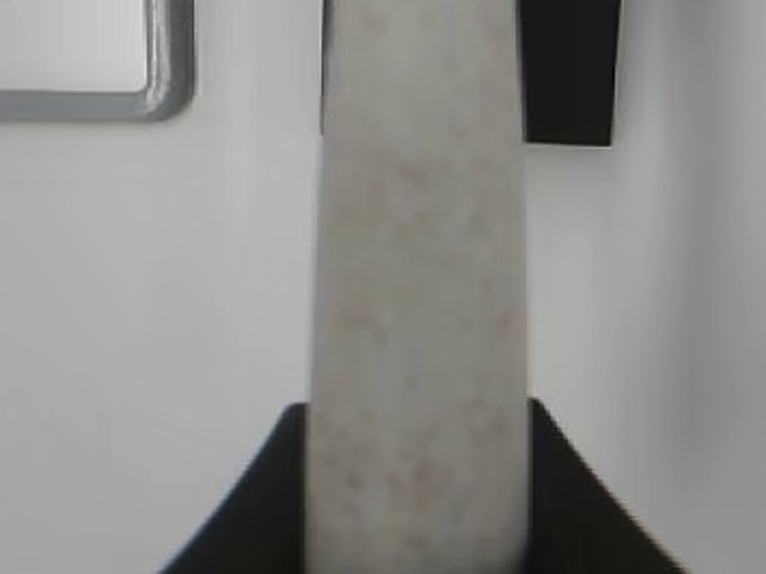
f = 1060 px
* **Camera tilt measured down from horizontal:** 78 deg
